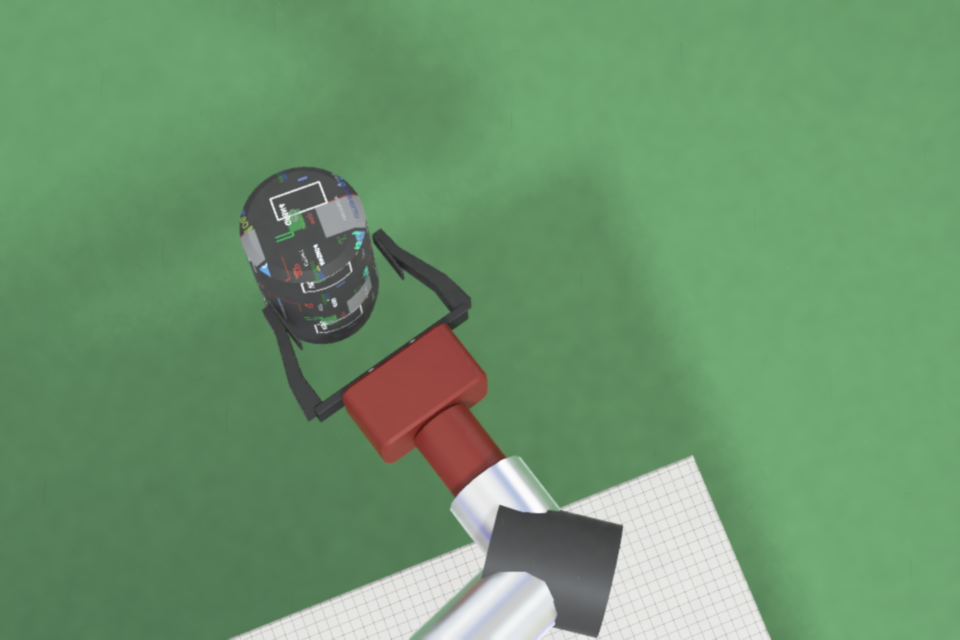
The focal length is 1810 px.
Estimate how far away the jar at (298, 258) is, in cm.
118.7
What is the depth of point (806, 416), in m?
2.057
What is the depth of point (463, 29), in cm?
216.2
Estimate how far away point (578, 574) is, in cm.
114.4
